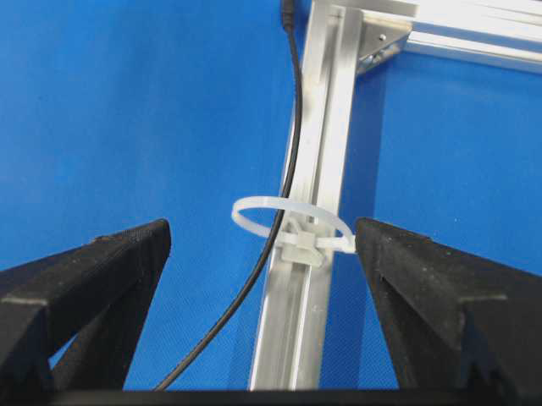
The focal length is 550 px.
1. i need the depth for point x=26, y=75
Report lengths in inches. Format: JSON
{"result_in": 12.5}
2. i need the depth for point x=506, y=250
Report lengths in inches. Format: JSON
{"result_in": 11.6}
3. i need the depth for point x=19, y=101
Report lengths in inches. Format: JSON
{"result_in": 12.3}
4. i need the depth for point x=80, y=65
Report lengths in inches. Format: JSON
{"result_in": 12.7}
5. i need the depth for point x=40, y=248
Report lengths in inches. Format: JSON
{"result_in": 11.0}
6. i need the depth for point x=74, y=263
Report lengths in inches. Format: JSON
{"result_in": 4.4}
